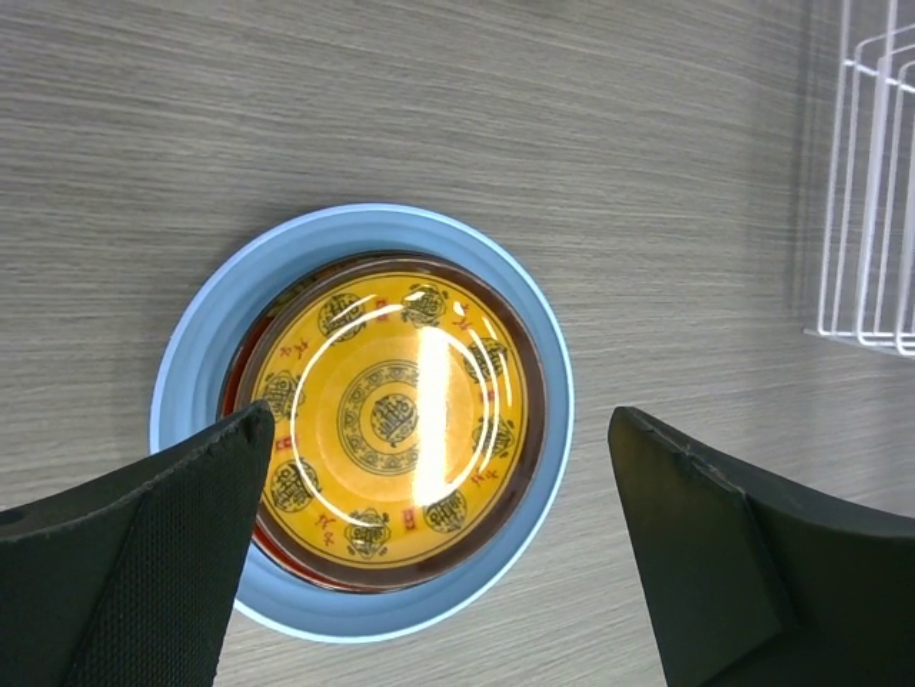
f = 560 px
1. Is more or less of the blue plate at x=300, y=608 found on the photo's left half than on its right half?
More
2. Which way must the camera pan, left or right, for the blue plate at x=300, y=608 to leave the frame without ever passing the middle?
Right
